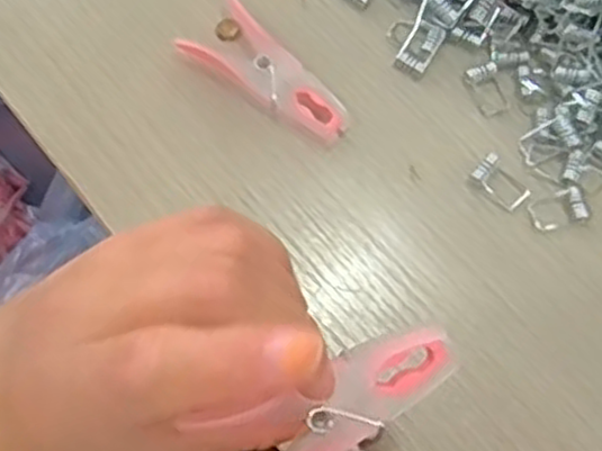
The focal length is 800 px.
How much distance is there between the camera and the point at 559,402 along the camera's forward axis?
0.313 metres

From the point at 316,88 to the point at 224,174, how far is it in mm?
54

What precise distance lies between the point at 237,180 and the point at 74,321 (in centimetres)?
13.1

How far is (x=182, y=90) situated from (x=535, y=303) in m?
0.167

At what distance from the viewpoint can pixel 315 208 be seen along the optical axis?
0.325 meters

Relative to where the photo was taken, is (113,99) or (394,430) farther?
(113,99)

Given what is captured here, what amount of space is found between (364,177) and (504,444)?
4.50 inches

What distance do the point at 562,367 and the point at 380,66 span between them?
0.465 feet

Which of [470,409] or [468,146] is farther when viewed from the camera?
[468,146]

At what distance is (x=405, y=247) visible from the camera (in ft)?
1.070

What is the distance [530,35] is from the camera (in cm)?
35.3

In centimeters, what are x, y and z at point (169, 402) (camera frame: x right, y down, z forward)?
(-2.8, 3.7, 17.1)

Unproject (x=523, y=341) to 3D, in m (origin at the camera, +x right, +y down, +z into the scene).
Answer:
(0.085, 0.044, 0.317)

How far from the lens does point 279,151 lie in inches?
12.92

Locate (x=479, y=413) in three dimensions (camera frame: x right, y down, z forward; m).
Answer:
(0.066, 0.069, 0.310)

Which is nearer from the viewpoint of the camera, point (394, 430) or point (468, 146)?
point (394, 430)

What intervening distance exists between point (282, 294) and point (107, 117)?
0.155 metres

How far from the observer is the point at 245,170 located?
325 mm

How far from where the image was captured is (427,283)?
1.059 feet

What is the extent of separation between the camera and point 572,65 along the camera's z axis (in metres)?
0.341

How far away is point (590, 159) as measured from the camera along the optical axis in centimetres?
34.0
